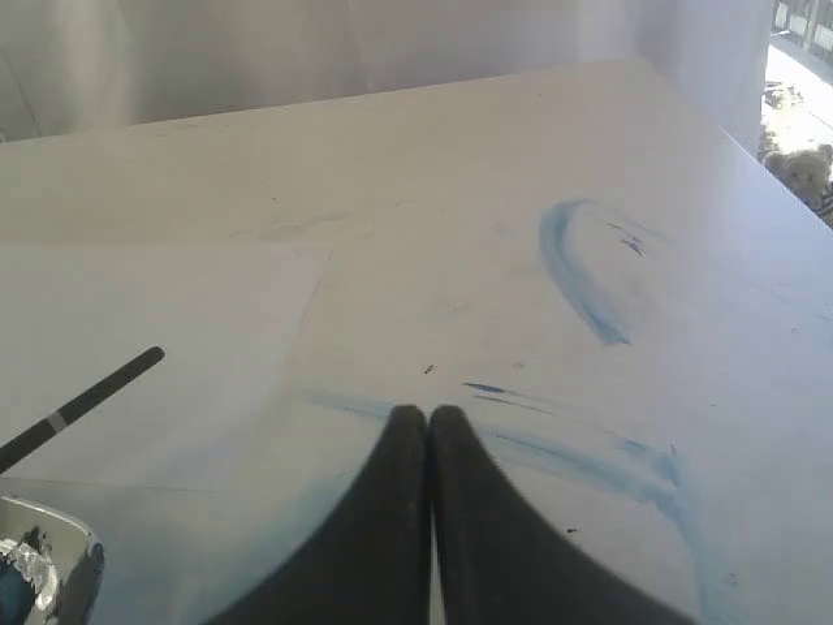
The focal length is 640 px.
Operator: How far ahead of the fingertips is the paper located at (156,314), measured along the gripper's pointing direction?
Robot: roughly 29.3 cm
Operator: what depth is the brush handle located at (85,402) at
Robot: roughly 32.0 cm
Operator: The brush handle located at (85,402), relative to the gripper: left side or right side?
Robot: left
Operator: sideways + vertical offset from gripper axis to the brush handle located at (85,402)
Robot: left by 16.2 cm and down by 9.3 cm
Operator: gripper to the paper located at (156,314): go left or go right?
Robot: left
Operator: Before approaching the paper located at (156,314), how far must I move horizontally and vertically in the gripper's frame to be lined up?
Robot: left by 16.9 cm and down by 9.3 cm
